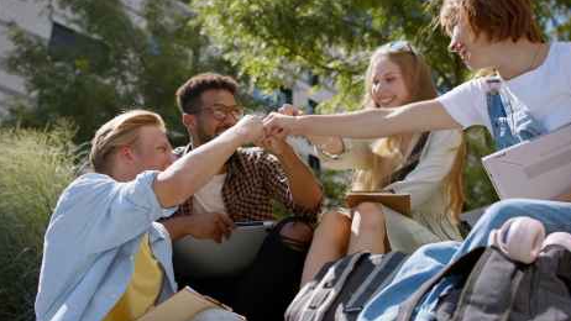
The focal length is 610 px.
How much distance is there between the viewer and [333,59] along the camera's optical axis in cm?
896

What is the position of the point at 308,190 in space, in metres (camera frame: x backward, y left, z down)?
(-3.53, -0.13, 0.17)

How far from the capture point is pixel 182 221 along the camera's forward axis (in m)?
3.26

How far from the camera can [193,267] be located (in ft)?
10.7

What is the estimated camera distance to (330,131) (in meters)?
3.13

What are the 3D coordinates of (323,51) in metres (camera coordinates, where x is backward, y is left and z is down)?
(-8.94, -0.55, -1.61)

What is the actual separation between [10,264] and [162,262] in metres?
2.06

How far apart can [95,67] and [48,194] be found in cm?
706

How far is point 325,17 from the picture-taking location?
840 cm

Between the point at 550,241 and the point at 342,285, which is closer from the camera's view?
the point at 550,241

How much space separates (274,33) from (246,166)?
5025mm

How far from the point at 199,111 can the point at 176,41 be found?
302 inches

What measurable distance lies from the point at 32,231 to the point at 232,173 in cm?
159

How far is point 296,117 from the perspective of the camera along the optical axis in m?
3.31

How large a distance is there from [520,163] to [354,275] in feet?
2.40

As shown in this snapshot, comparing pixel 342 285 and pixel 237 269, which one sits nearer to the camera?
pixel 342 285

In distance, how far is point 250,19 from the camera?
8651 millimetres

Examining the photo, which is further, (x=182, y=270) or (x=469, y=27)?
(x=182, y=270)

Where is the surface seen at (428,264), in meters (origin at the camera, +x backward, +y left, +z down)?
(-1.88, -0.44, 0.32)

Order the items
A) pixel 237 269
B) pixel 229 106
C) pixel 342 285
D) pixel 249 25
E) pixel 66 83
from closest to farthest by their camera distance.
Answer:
pixel 342 285
pixel 237 269
pixel 229 106
pixel 249 25
pixel 66 83

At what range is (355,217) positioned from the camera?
2828 millimetres

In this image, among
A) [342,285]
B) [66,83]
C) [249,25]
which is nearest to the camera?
[342,285]

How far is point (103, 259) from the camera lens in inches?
94.3
